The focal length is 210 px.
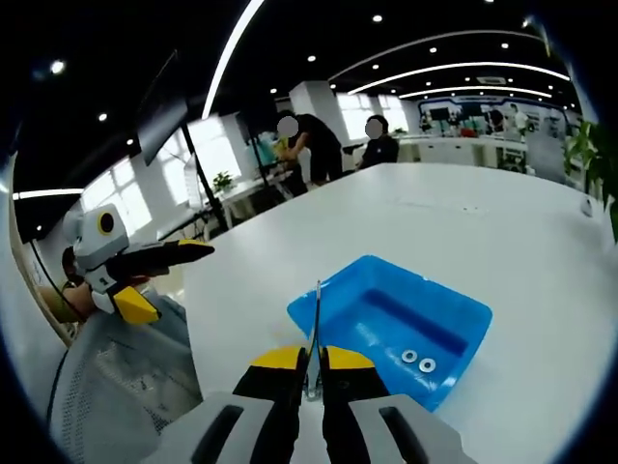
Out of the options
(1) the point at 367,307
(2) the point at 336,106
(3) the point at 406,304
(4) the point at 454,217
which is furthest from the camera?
(2) the point at 336,106

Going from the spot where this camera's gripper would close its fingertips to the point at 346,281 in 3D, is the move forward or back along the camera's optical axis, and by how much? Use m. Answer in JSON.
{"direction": "forward", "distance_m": 0.112}

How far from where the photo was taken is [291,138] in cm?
183.5

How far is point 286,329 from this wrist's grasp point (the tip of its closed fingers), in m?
0.136

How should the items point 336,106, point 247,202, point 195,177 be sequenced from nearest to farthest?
1. point 195,177
2. point 247,202
3. point 336,106

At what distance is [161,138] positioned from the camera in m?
0.626

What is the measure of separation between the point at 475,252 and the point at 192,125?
4.665 meters

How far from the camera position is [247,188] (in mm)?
2113

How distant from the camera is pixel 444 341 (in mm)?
157

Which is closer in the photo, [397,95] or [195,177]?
[195,177]

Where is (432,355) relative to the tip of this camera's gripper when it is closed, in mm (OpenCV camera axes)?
(113, 42, 27)

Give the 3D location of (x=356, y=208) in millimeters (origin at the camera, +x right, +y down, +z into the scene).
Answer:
(127, -111, 556)

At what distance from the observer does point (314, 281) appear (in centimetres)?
32.2

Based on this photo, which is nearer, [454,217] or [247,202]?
[454,217]

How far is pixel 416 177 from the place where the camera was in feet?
2.253

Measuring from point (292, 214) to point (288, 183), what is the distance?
5.820 ft

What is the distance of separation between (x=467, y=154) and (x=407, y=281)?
2469 millimetres

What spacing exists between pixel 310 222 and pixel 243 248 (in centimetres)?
19.6

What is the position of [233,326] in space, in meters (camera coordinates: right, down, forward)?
(-0.118, 0.119, 0.277)

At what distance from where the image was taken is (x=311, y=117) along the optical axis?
1.831 metres

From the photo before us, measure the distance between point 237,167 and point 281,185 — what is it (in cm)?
222.3

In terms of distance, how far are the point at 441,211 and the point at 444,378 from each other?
387mm

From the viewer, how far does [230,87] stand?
8.681 ft

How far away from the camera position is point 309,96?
3069 millimetres

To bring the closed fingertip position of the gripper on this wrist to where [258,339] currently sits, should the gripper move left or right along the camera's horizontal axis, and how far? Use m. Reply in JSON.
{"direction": "left", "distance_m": 0.074}

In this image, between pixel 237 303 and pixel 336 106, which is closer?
pixel 237 303

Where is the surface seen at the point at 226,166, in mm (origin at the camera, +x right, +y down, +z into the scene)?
(-1768, -1684, 3745)
